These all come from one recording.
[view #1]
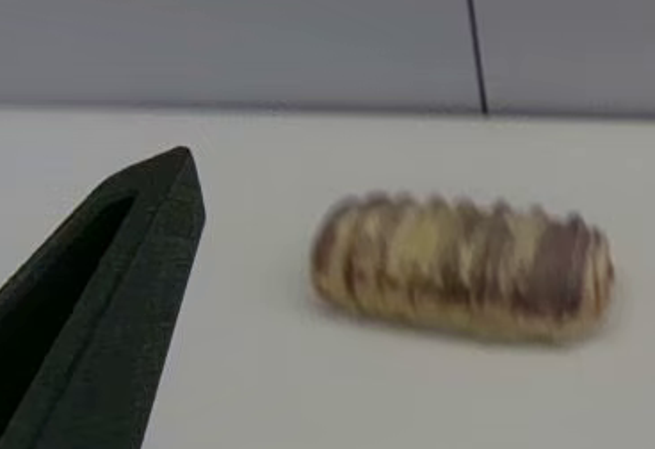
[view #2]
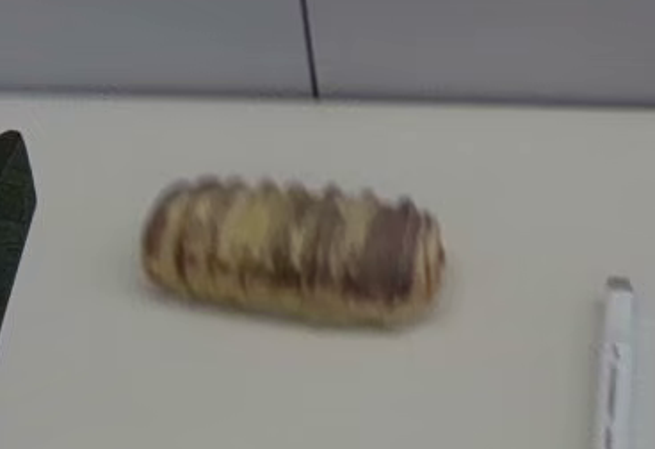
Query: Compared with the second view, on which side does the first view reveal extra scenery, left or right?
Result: left
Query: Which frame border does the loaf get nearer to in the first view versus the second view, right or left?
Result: right
